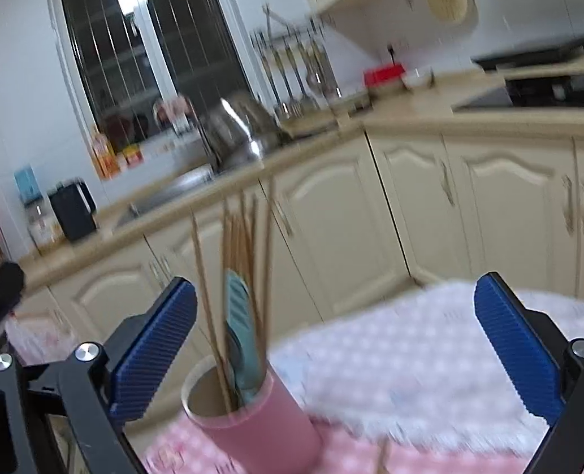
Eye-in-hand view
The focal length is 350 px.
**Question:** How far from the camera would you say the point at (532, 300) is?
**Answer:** 307 mm.

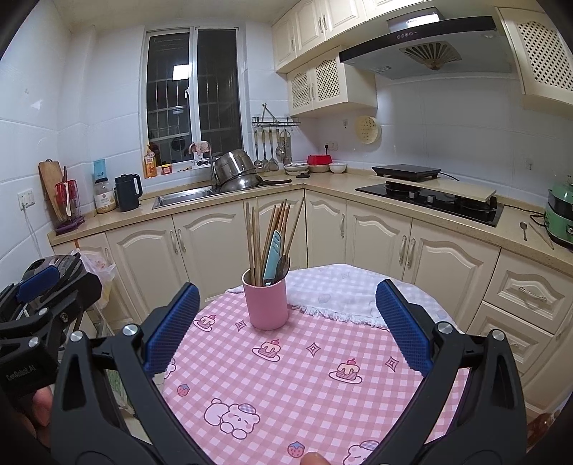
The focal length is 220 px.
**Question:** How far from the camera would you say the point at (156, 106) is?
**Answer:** 1367 mm.

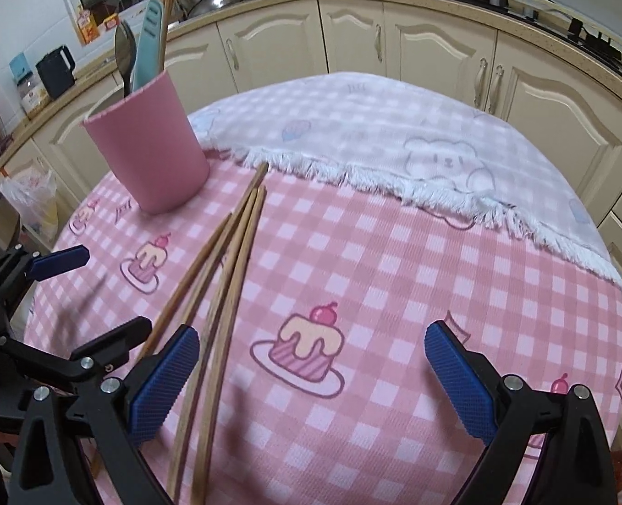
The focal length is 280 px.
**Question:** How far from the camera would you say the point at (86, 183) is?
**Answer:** 897 mm.

